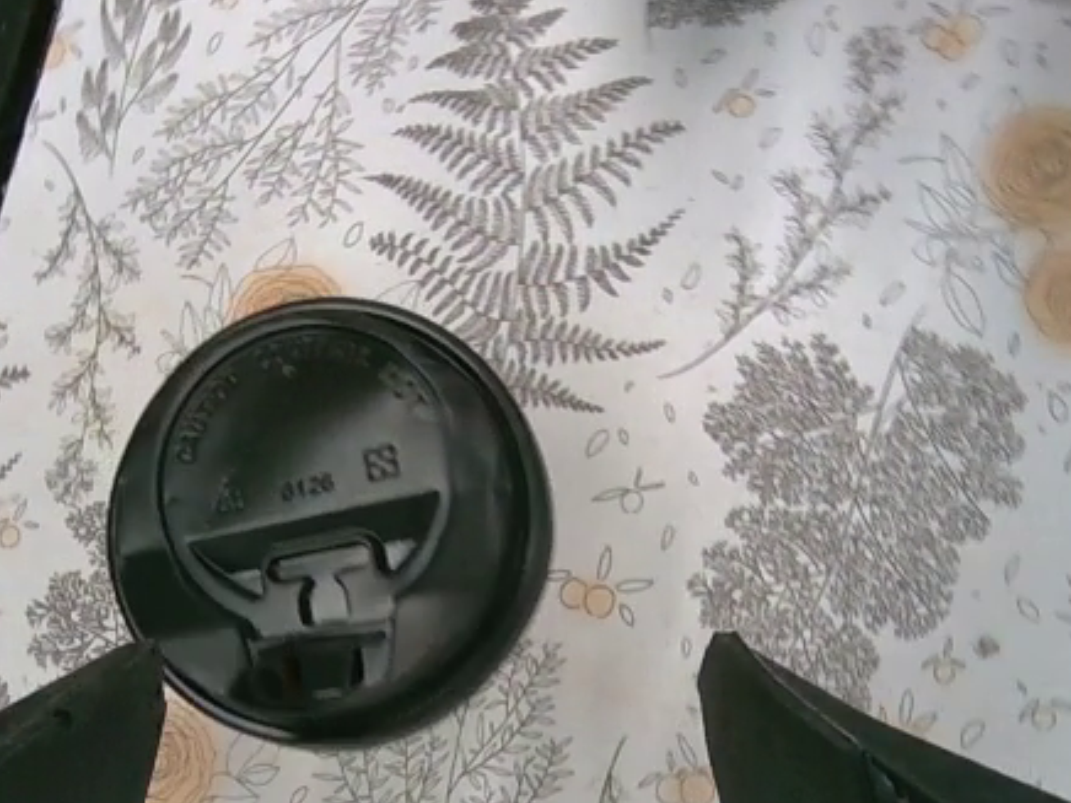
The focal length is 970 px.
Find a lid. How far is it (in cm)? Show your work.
Pixel: (327, 524)
Endpoints: (199, 347), (460, 701)
Size in the image = √((460 − 199)² + (701 − 347)²) = 440 px
Real size ≈ 8.7 cm
Depth = focal length × real size / size in the image = 970 × 8.7 / 440 = 19.2 cm
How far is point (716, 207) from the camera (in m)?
0.299
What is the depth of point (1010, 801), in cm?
8.6
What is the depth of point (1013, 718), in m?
0.267
